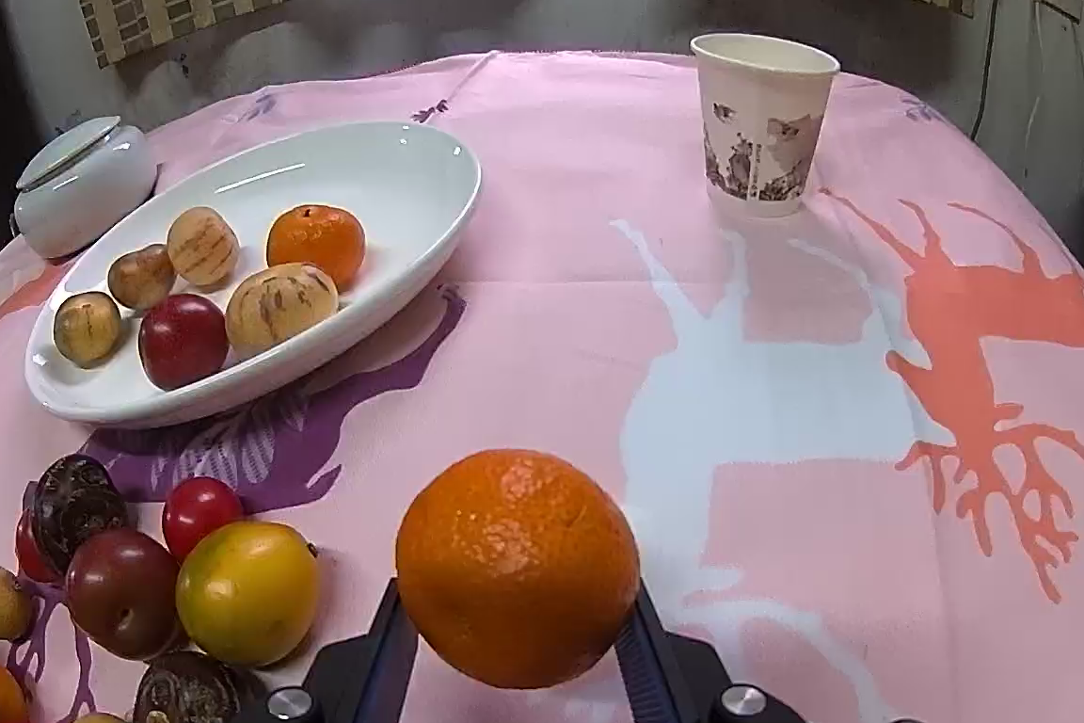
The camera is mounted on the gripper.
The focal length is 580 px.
The width of the orange at (518, 569) is 45 mm.
Between the white oval plate at (409, 182) and the paper cup at (764, 92), the more distant from the lens is the white oval plate.
Between the dark fruit at (121, 577) and the orange at (518, 569), the one lying at greater depth is the dark fruit.
